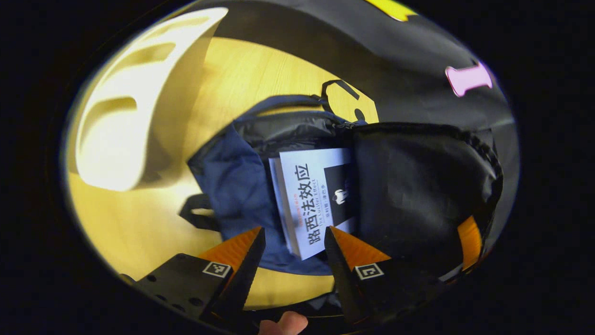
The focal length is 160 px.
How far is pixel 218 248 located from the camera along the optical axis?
0.09 m

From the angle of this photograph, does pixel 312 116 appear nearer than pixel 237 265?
No

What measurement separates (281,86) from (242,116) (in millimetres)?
170

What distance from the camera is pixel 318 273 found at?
0.743ft

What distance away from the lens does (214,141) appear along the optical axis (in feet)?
0.63

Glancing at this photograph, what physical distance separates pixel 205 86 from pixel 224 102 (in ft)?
0.21

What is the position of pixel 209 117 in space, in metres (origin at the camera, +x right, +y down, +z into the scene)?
(-0.153, -0.098, 0.216)

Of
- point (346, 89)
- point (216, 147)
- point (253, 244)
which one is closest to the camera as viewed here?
point (253, 244)

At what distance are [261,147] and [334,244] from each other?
6.72 inches

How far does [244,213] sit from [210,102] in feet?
0.74

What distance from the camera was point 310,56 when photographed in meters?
0.33

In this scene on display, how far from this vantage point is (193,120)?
200mm

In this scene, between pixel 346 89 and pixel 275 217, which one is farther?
pixel 346 89

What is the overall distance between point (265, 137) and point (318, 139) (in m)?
0.10

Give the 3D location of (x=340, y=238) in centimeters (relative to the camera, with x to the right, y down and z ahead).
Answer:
(3.8, 7.1, 11.6)

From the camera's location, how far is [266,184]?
221 millimetres

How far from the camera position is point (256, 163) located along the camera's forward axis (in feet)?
0.70

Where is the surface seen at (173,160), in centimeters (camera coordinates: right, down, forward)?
(-19.6, -1.2, 17.8)

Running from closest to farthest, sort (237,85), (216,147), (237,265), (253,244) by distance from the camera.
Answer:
(237,265) → (253,244) → (216,147) → (237,85)

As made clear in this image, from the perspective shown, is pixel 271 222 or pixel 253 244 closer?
pixel 253 244

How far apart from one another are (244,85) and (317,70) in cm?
25.6

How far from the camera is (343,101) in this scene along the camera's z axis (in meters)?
0.40

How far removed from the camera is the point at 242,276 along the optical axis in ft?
0.21
